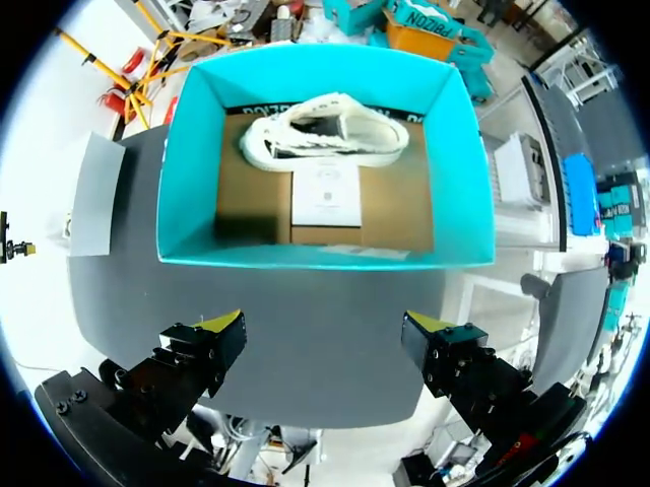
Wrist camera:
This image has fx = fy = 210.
**If you measured straight from the spot at <149, 175> to the teal shoebox at pixel <194, 172> with a ruler, what would you get?**
22.8 centimeters

**Give me the direct distance from the white card at pixel <327, 196> to the spot at <166, 106>.**
172.0 centimeters

**The white card at pixel <327, 196> vs the teal shoebox at pixel <194, 172>: is the first one farther from the camera? Return a boolean.**
true

**Less than 83 centimeters between the lens and the spot at <177, 301>? Return a boolean.**
true

